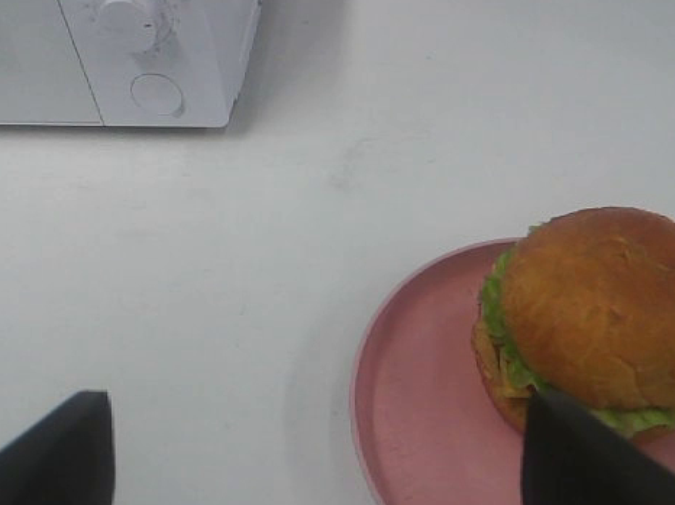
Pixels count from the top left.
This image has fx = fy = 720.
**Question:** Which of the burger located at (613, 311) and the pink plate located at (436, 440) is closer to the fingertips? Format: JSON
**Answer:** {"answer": "burger"}

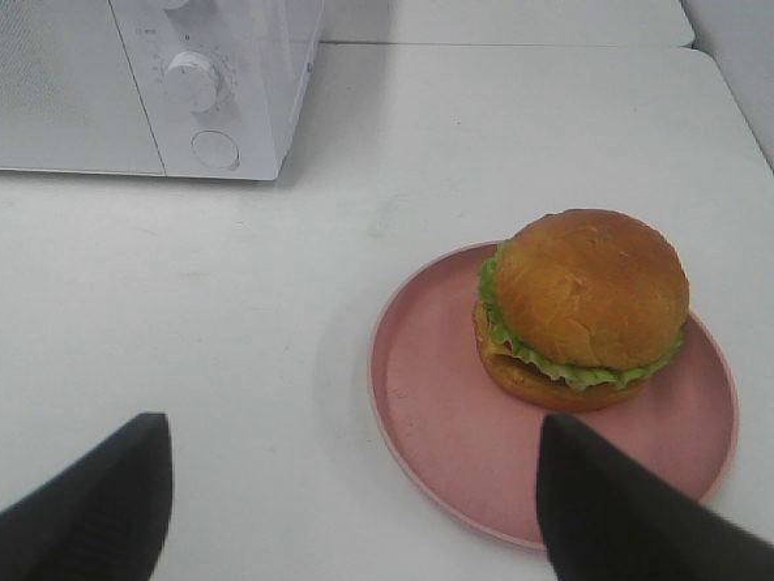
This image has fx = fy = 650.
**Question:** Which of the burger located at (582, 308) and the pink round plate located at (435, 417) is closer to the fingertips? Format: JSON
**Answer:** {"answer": "burger"}

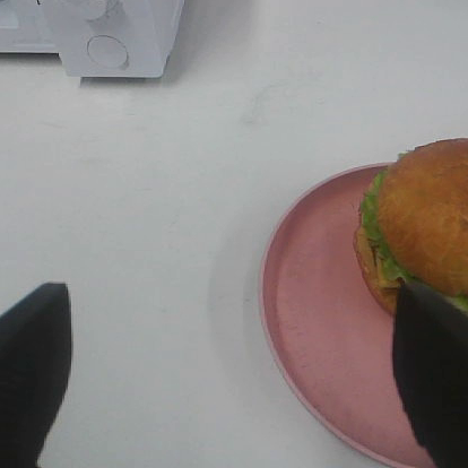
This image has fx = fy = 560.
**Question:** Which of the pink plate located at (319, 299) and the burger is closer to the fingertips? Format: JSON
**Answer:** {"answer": "burger"}

